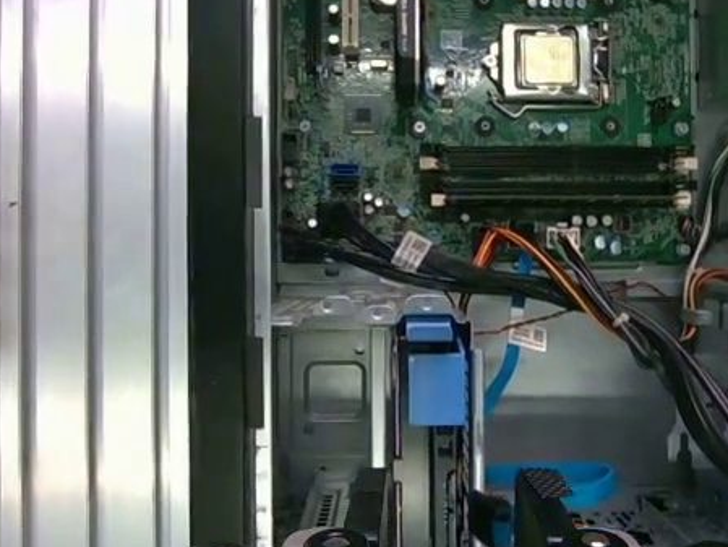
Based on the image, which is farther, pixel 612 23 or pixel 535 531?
pixel 612 23

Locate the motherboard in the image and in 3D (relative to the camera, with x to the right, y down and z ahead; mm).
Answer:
(464,47), at (60, -134, 373)

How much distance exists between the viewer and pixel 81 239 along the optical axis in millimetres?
404

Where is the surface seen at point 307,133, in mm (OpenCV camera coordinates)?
(-33, -82, 377)

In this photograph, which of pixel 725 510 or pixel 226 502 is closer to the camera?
pixel 226 502

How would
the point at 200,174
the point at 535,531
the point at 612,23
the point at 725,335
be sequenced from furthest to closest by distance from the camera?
1. the point at 612,23
2. the point at 725,335
3. the point at 200,174
4. the point at 535,531

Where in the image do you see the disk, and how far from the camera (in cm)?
(433, 370), 23.7 cm

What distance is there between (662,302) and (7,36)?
0.433 meters

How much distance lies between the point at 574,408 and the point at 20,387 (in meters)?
0.340

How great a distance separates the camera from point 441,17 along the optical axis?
0.374 meters

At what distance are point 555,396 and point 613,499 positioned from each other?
7.2cm

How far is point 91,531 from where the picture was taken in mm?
408

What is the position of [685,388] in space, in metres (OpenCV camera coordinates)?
(0.148, 0.053, 0.286)

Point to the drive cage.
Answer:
(323, 404)

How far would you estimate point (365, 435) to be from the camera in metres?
0.395

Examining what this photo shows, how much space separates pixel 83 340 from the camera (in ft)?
1.329

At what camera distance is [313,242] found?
13.27 inches

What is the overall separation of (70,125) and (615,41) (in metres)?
0.336

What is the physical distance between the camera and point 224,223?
221 mm

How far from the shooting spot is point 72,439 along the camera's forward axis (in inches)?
16.00
